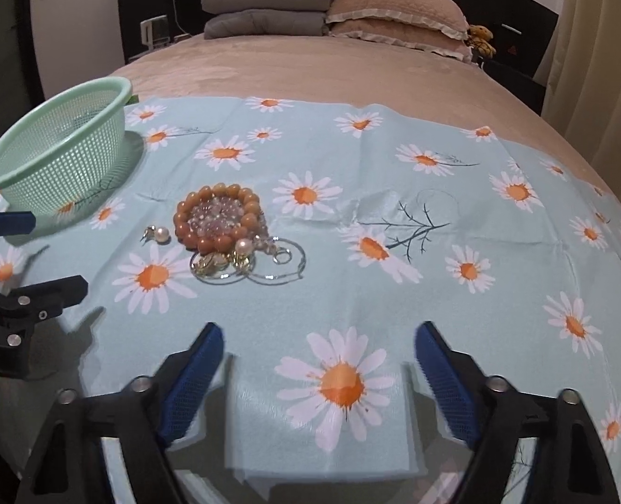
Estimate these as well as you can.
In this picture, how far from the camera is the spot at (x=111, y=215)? It's roughly 8 inches from the lens.
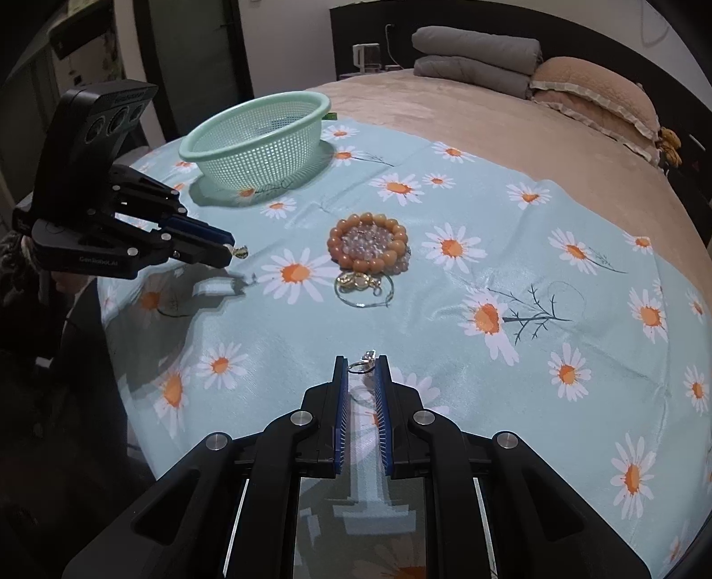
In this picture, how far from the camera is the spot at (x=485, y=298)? It's roughly 7 inches from the lens.
